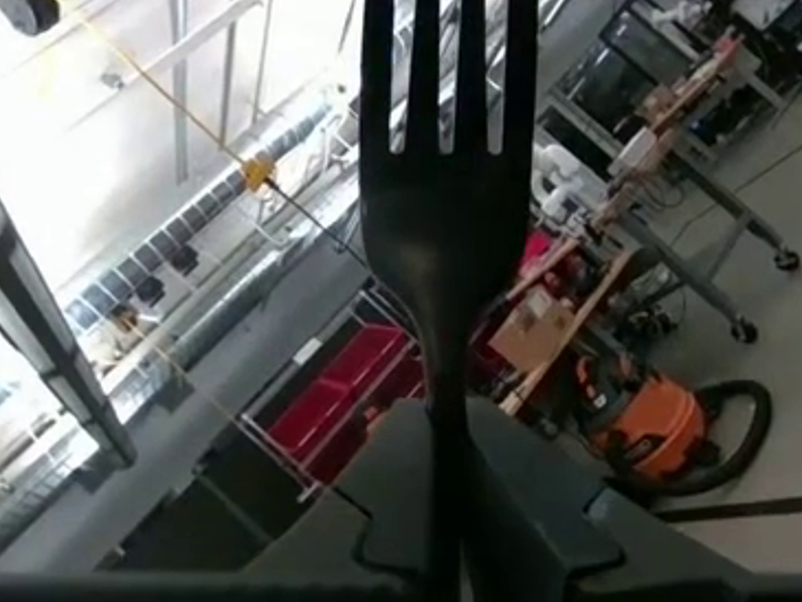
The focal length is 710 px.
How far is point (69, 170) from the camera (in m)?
3.430
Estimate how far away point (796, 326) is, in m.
3.232
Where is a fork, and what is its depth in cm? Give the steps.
Location: (442, 198)
Edge pixels: (366, 247), (522, 252)
Size in the image = √((522 − 366)² + (252 − 247)²) = 156 px
Actual size ≈ 2.3 cm
Distance = focal length × actual size ÷ size in the image = 710 × 2.3 ÷ 156 = 10.5 cm
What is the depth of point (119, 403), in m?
4.590
